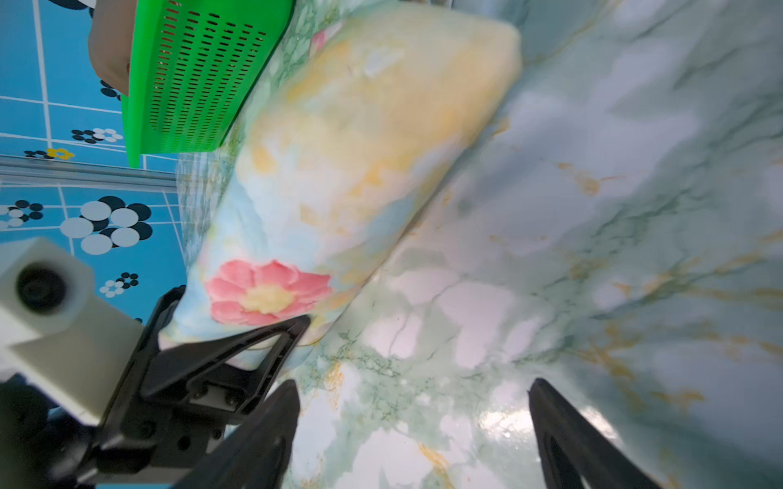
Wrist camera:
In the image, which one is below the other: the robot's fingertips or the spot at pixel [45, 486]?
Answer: The spot at pixel [45, 486].
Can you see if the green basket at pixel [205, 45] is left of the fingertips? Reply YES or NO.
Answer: YES.
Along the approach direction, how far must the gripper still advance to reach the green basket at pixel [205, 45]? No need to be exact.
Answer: Approx. 8 inches.
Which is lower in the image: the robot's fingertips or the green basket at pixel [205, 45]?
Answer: The robot's fingertips.
